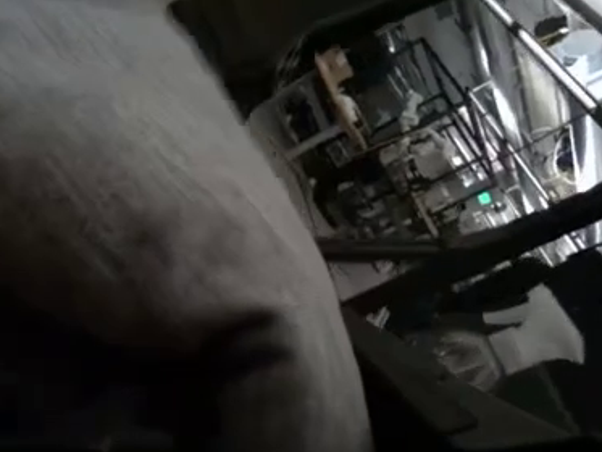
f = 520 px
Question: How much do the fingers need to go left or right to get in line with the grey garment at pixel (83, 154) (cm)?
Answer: 3 to the left

